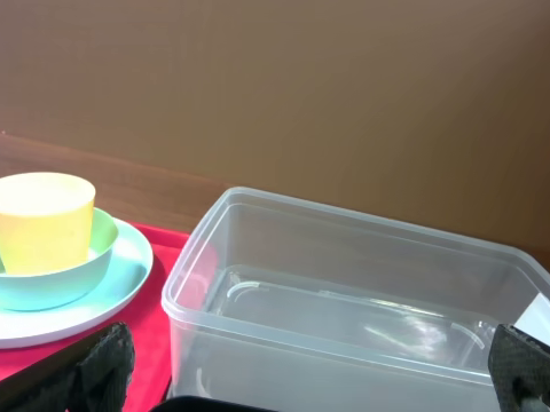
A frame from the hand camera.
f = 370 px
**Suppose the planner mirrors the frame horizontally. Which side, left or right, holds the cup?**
right

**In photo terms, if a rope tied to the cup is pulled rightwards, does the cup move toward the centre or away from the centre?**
toward the centre

